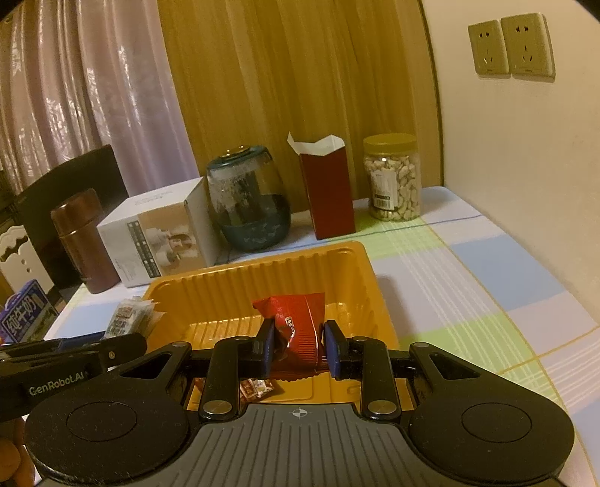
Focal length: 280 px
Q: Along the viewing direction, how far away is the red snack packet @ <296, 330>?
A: around 13.0 cm
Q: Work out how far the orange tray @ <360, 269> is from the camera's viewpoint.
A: around 26.8 cm
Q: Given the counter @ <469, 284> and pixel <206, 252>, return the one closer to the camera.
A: the counter @ <469, 284>
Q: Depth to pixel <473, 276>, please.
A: around 30.9 cm
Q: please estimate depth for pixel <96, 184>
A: around 68.1 cm
